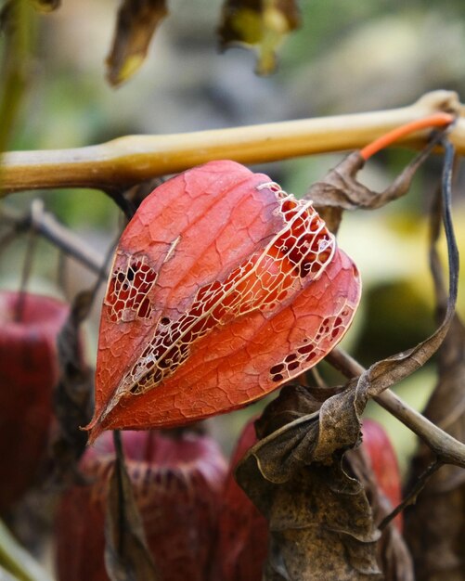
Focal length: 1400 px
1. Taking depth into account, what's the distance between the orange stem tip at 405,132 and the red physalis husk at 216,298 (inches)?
~2.4in
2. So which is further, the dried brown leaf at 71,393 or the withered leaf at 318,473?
the dried brown leaf
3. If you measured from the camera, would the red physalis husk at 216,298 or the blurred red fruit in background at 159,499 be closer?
the red physalis husk
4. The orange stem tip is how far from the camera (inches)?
~10.0in
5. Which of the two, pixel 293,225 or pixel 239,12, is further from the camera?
pixel 239,12
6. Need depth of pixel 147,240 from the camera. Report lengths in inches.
~8.6in
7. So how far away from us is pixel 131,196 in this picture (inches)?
~9.7in
